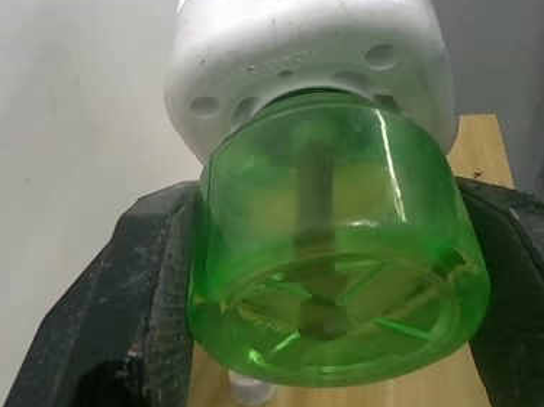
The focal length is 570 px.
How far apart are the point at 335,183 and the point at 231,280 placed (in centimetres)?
1.9

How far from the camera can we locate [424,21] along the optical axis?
0.092 m

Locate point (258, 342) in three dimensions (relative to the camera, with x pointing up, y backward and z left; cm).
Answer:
(-2.0, -8.5, 0.2)

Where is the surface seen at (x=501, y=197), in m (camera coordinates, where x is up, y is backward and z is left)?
(0.001, -0.082, -0.033)

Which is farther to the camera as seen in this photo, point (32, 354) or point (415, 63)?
point (415, 63)

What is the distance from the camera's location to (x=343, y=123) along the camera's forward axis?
8.2 cm

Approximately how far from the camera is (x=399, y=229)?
0.231ft

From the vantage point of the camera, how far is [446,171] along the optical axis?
0.268 ft

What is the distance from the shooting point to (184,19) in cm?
10.4

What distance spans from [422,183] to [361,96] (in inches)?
0.94

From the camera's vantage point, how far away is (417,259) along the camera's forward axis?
0.071 metres

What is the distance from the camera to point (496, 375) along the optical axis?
0.078 meters

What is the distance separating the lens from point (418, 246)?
7.1cm

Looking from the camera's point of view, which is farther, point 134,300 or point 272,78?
point 272,78

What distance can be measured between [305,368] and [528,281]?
0.119ft

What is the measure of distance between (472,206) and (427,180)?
12 millimetres

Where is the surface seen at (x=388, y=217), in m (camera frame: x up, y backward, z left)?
(-0.002, -0.071, -0.014)

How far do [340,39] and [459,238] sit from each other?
38mm

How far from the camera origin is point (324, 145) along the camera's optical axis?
0.080 metres
